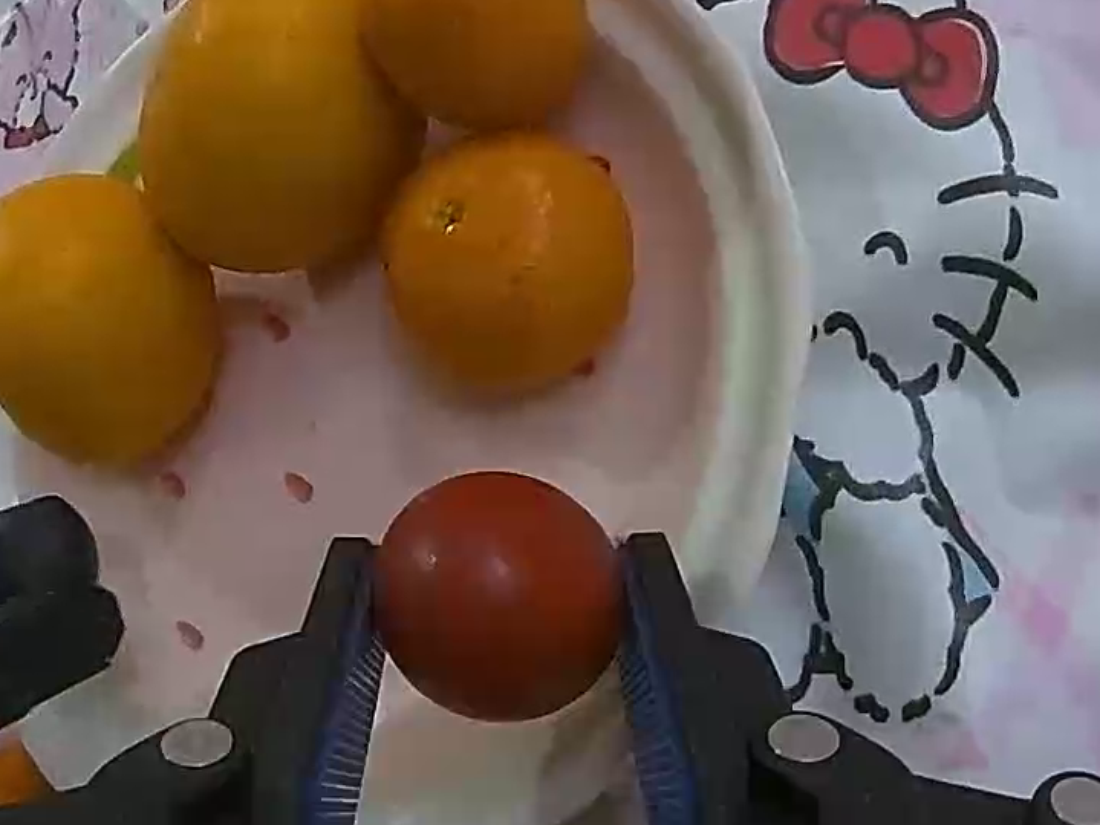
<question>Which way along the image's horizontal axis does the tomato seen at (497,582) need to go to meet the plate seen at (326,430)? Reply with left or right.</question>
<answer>Left.</answer>
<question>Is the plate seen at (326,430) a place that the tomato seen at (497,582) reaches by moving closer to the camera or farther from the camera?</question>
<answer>Farther.</answer>
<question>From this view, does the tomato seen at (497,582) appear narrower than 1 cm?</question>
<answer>No.</answer>
